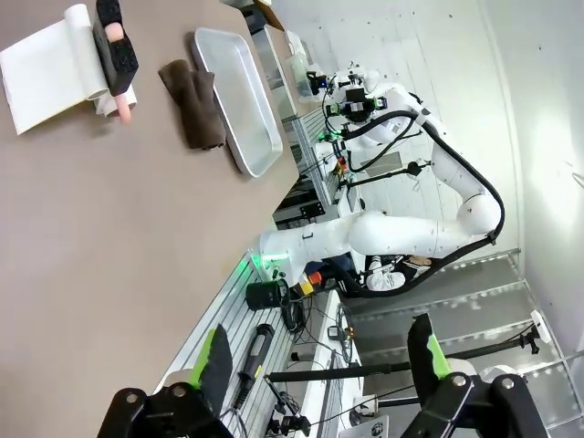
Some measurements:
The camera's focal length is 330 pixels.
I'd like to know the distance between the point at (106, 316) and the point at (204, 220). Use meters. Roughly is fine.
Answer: About 0.3 m
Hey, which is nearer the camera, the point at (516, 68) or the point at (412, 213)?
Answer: The point at (516, 68)
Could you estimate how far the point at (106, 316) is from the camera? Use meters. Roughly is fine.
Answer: About 0.3 m
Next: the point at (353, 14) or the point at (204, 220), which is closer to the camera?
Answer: The point at (204, 220)
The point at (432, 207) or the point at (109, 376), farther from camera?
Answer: The point at (432, 207)
